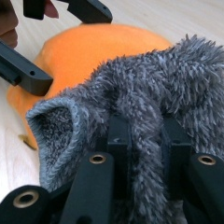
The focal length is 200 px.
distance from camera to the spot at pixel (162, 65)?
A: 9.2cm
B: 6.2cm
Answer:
A
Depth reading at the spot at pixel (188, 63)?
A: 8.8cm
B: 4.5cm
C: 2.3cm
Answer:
A
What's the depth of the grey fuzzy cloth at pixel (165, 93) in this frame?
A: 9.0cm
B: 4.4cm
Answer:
A
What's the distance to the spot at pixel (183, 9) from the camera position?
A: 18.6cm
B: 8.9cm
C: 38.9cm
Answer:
C
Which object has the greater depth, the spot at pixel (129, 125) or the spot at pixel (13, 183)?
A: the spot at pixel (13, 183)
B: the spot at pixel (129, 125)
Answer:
A
